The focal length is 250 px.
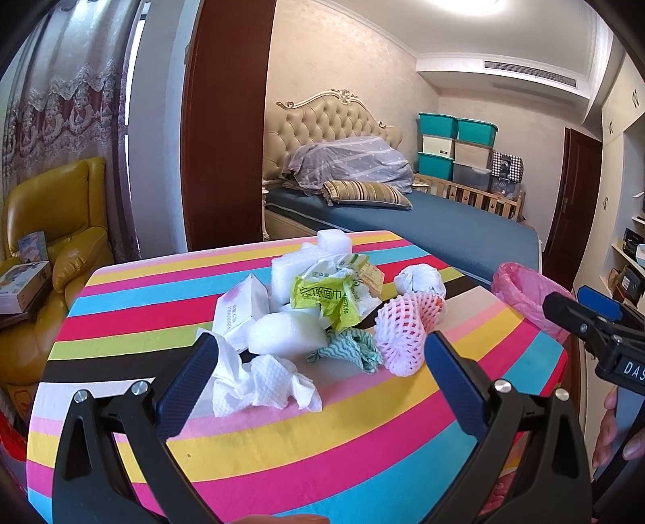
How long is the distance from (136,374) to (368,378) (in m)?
0.28

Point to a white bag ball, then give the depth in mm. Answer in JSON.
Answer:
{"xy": [419, 280], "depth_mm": 379}

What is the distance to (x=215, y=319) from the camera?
29.1 cm

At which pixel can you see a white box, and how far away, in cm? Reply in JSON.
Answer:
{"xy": [240, 308], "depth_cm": 27.2}

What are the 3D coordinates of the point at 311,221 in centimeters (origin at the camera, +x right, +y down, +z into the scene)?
(-7.8, -30.0, 165.5)

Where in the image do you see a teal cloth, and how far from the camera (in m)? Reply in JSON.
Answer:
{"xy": [355, 353], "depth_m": 0.262}

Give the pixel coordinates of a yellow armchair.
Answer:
(53, 242)

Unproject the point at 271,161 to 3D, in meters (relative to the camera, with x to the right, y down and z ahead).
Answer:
(-0.444, -0.885, 1.954)

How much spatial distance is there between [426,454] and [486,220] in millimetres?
2002

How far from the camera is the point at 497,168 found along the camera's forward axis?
2.52m

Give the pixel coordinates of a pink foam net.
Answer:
(403, 333)

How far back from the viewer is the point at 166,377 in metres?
0.07

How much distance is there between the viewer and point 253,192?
825 millimetres

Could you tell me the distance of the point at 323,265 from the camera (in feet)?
0.78

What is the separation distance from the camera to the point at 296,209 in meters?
1.75

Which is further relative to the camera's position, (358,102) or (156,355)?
(358,102)

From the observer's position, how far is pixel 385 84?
2.59 m

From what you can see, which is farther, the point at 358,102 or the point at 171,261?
the point at 358,102

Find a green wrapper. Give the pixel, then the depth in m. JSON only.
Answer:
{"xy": [327, 298], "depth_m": 0.246}

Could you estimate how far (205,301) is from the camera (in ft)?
1.21

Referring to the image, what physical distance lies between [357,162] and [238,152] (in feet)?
4.61

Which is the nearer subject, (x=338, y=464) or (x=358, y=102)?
(x=338, y=464)

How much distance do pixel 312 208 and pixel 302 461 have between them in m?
1.56
